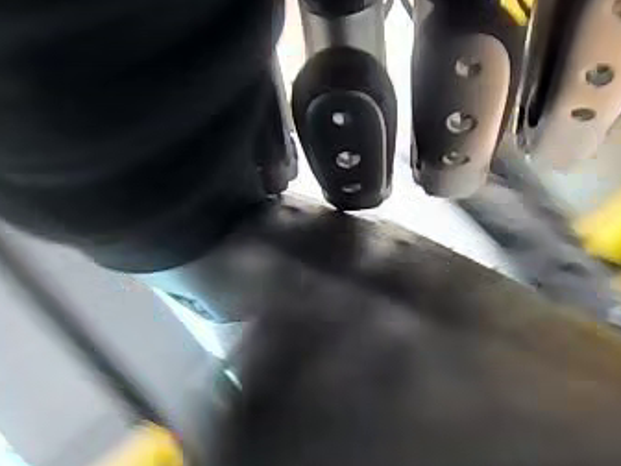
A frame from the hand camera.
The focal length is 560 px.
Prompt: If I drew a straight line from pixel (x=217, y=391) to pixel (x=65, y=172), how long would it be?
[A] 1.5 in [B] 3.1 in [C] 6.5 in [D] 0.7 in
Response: A

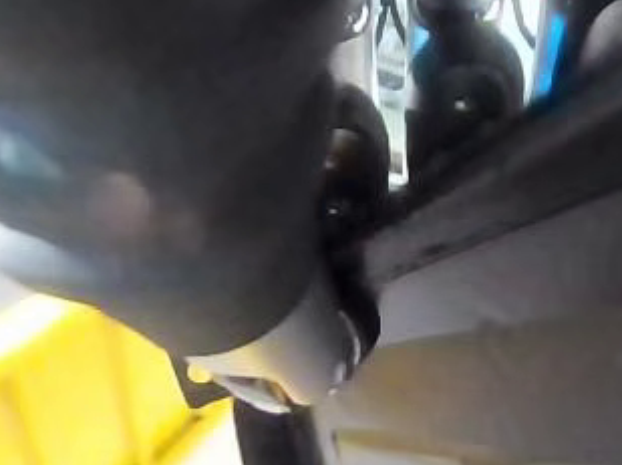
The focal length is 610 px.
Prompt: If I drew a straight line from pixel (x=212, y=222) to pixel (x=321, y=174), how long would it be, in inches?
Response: 0.9 in

